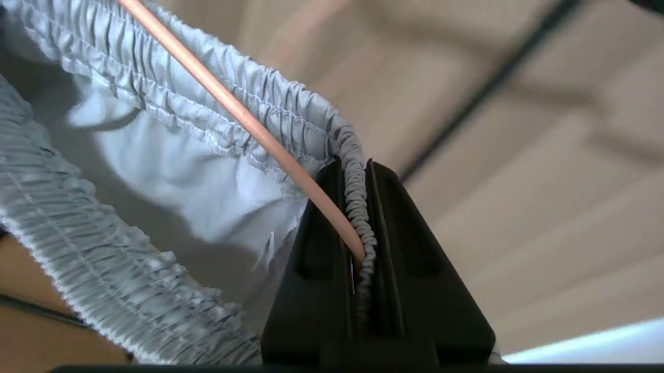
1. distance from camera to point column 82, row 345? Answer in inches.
The depth is 30.0in.
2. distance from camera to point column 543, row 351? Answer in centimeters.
92.9cm from the camera.
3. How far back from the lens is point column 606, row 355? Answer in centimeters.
Looks like 84.8cm.
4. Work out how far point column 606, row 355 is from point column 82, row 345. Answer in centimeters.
127.7cm
